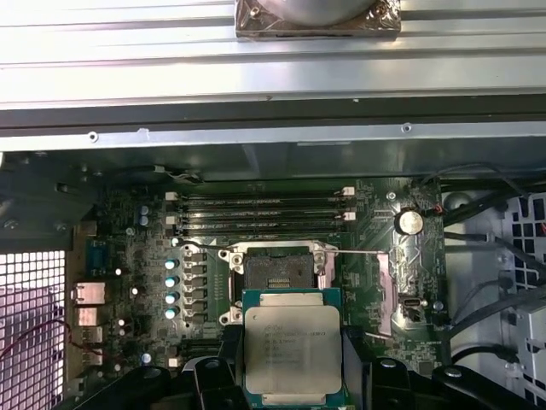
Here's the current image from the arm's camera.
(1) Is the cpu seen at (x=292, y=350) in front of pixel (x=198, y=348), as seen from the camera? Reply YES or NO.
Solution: YES
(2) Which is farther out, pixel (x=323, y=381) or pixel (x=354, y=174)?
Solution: It's pixel (x=354, y=174).
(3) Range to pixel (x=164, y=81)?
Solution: Roughly 12.7 inches.
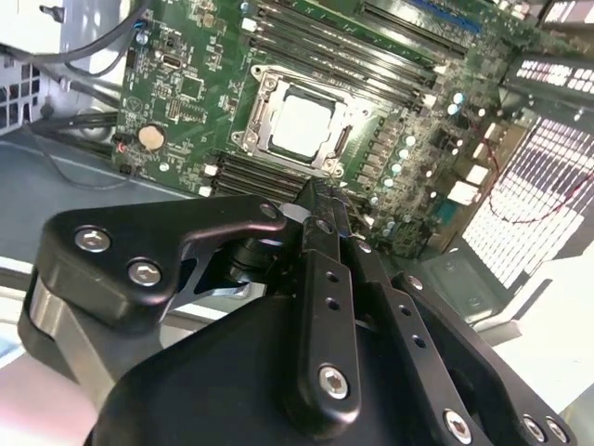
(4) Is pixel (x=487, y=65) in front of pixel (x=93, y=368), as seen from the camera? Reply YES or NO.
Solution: NO
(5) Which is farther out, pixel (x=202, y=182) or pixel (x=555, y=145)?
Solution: It's pixel (x=202, y=182).
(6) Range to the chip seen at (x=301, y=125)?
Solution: Roughly 11.8 inches.
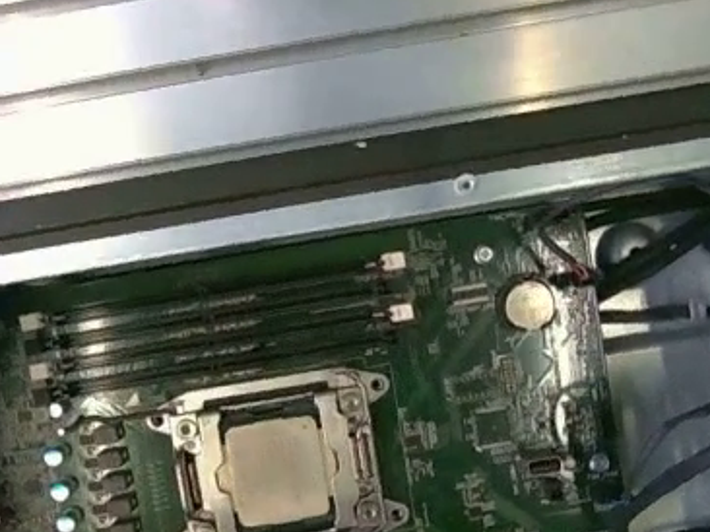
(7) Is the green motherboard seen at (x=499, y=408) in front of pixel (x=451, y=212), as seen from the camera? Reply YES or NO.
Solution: NO
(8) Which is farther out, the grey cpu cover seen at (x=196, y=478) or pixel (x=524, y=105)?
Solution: It's pixel (x=524, y=105).
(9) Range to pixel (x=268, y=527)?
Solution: Roughly 12.3 inches.
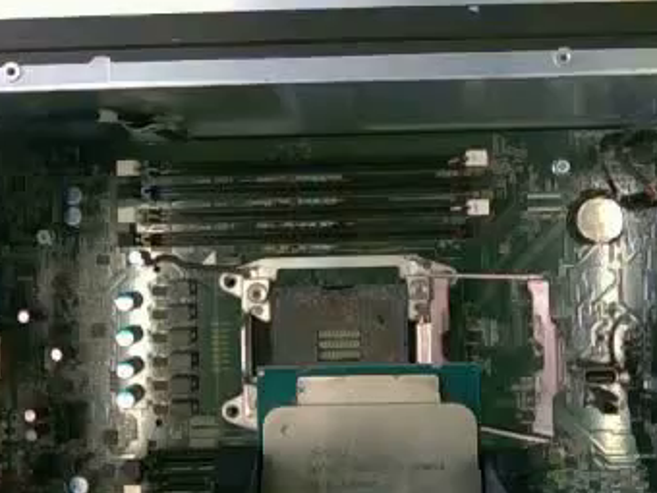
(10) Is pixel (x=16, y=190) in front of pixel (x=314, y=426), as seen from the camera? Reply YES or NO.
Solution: NO
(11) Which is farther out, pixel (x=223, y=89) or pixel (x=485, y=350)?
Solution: It's pixel (x=485, y=350).
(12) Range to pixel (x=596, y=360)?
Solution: Roughly 13.2 inches.
